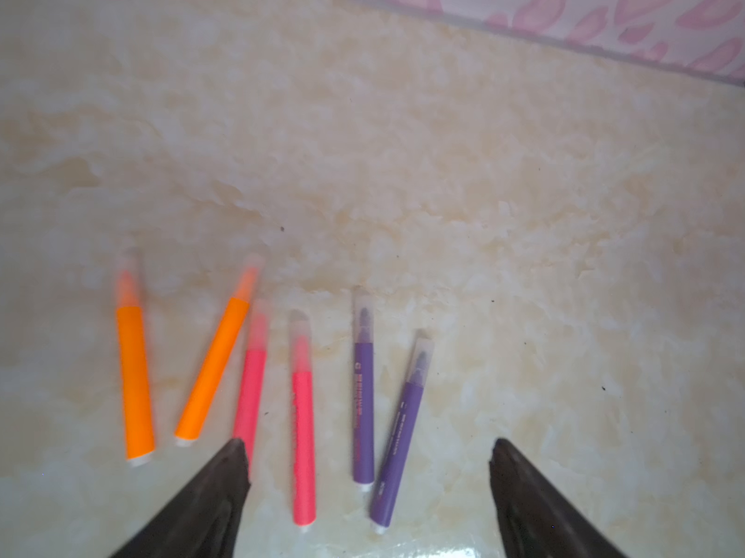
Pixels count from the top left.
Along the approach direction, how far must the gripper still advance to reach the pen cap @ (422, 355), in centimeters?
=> 14.9 centimeters
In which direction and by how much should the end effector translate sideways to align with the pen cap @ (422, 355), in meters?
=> Right 0.051 meters
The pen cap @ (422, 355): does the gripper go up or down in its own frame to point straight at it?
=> Down
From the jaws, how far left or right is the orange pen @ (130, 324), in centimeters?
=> Left 16.0 centimeters
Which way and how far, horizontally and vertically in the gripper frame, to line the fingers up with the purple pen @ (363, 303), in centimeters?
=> Right 0.1 centimeters / down 5.0 centimeters
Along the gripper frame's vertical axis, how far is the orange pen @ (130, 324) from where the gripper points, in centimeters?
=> Down 3.6 centimeters
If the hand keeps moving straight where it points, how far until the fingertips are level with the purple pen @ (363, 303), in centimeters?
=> 16.8 centimeters
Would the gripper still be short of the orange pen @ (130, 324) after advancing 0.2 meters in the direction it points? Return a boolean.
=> False
